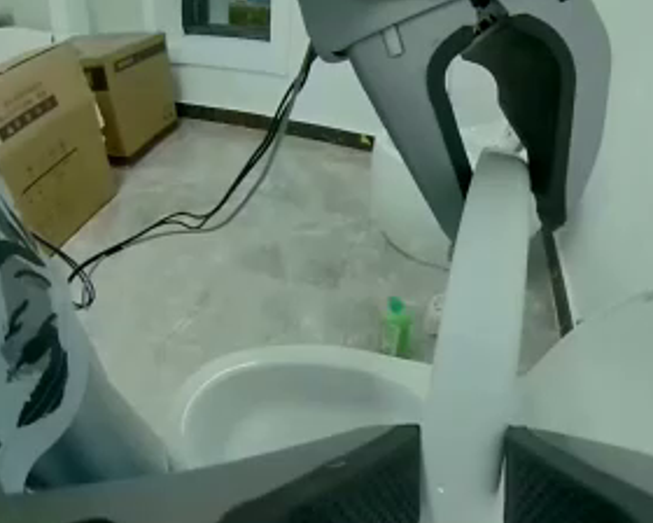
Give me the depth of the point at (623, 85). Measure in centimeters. 81.5 cm.
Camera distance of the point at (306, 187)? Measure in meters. 1.716 m.
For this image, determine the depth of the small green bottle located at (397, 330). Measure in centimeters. 92.5 cm.
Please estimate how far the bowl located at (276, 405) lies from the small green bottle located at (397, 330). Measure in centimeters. 43.7 cm.
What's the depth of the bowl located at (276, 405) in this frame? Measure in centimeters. 58.7 cm.
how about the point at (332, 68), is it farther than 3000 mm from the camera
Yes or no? No.
